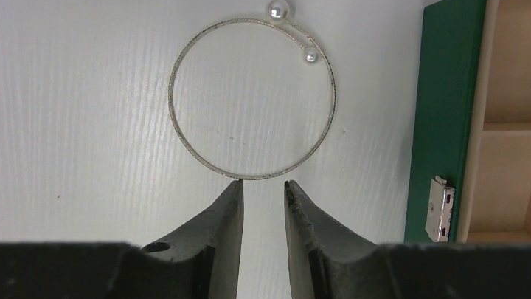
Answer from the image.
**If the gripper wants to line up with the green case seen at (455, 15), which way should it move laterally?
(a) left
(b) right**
(b) right

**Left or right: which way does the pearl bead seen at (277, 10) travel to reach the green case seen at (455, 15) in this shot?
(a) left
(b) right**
(b) right

